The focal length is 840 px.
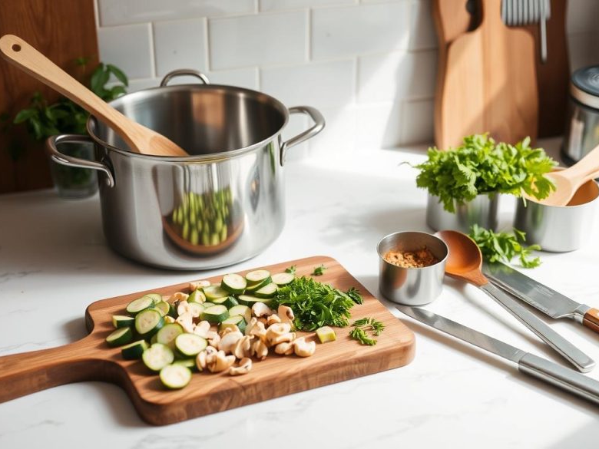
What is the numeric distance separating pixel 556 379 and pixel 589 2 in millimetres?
915

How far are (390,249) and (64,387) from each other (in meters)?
0.50

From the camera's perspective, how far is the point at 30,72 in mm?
1184

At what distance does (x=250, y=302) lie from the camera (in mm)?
1159

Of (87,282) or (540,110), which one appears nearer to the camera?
(87,282)

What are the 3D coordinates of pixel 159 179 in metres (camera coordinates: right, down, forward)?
(-0.19, -0.06, 1.17)

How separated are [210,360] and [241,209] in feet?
0.90

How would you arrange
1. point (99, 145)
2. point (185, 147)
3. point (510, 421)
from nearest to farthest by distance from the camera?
point (510, 421) → point (99, 145) → point (185, 147)

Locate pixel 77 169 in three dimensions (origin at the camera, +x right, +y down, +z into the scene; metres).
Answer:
(-0.38, -0.10, 1.46)

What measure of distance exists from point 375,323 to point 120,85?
0.65 metres

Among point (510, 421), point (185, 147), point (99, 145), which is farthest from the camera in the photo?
point (185, 147)

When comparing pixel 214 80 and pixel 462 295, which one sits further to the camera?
pixel 214 80

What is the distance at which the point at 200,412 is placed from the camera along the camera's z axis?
1003 millimetres

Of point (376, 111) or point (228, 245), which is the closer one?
point (228, 245)

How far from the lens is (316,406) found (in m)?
1.02

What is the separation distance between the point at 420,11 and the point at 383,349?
2.45 feet

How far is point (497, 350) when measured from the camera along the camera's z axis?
1087mm

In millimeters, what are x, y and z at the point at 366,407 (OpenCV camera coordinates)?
(82, 223, 1020)

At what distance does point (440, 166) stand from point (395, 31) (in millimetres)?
362

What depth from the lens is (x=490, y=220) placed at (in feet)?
4.46

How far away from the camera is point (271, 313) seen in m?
1.14

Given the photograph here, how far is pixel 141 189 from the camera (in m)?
1.18

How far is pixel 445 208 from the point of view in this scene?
4.33 feet
